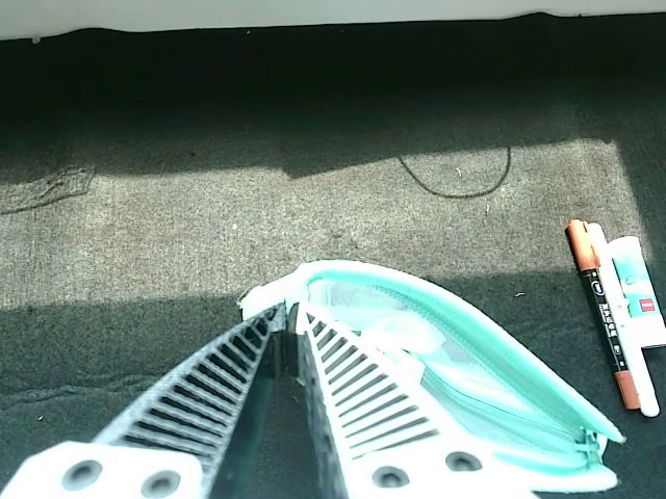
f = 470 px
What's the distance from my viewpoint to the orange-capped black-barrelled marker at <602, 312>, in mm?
300 millimetres.
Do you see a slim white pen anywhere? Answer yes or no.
Yes.
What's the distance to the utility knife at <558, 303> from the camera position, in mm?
Utility knife not found.
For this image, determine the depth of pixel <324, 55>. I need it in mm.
317 millimetres.
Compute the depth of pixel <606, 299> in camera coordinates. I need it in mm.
299 millimetres.
